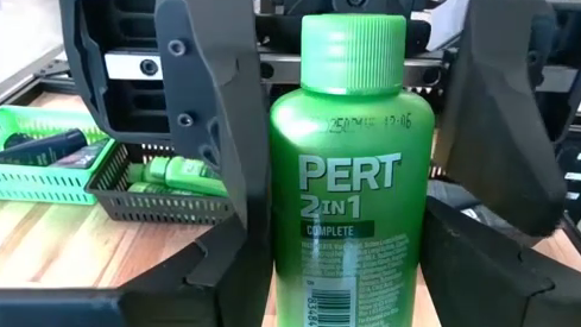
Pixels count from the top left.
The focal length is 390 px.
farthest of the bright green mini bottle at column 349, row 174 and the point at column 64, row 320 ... the bright green mini bottle at column 349, row 174
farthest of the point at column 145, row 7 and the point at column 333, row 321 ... the point at column 145, row 7
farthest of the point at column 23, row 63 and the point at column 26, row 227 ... the point at column 23, row 63
